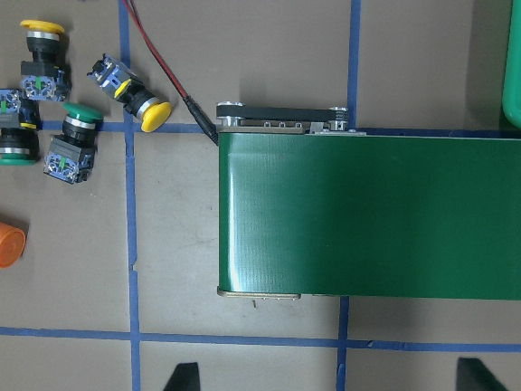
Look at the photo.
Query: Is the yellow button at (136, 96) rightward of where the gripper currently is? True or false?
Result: False
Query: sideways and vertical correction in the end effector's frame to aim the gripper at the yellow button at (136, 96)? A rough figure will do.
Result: Left: 17 cm; up: 15 cm
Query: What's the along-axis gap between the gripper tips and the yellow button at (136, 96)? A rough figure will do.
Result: About 27 cm
